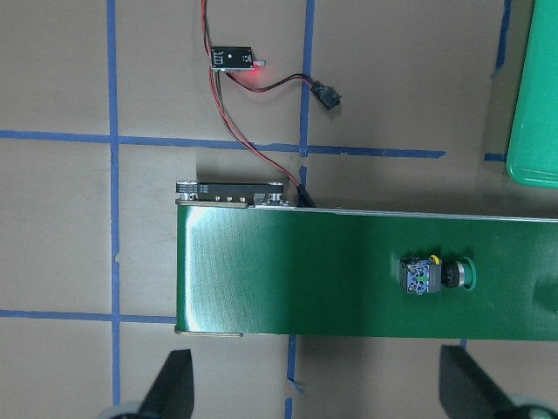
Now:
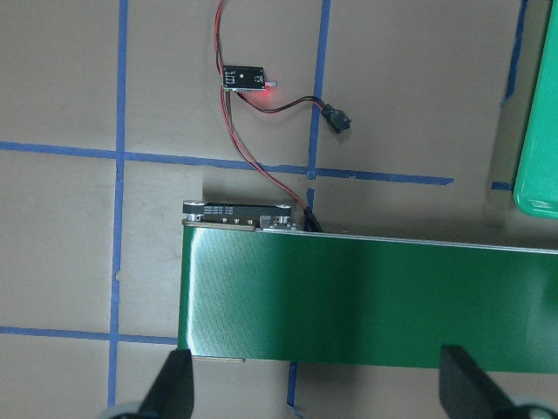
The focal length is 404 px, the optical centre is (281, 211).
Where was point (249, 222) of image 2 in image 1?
[242, 199]
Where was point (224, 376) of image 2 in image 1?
[225, 353]
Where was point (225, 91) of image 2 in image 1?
[214, 71]
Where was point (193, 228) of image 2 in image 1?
[186, 207]
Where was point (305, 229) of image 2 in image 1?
[298, 205]
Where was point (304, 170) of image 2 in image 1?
[296, 148]
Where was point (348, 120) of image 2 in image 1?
[337, 97]
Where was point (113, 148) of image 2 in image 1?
[107, 133]
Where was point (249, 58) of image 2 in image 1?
[237, 38]
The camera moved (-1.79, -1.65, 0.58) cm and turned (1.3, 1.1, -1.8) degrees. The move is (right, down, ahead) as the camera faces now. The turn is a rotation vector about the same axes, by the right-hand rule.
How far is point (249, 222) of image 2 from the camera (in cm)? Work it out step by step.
In image 1: (242, 199)
Lens distortion: small
Corrected for the turn = (242, 199) rotated by (-1.3, -1.1, 1.8) degrees = (234, 207)
Shift in x = 234 − 249 = -15 px
Pixels from centre = 234 − 281 = -47 px
Depth = (focal length × move right − pixels from centre × move ahead) / shift = (404 × (-1.79) − (-47) × 0.58) / (-15) = (-723.16 − (-27.26)) / (-15) = -695.9 / (-15) = 46.4 cm
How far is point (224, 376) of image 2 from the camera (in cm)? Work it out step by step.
In image 1: (225, 353)
Lens distortion: small
Corrected for the turn = (225, 353) rotated by (-1.3, -1.1, 1.8) degrees = (212, 362)
Shift in y = 362 − 376 = -14 px
Pixels from centre = 362 − 211 = 151 px
Depth = (focal length × move down − pixels from centre × move ahead) / shift = (404 × (-1.65) − 151 × 0.58) / (-14) = (-666.6 − 87.58) / (-14) = -754.18 / (-14) = 53.9 cm
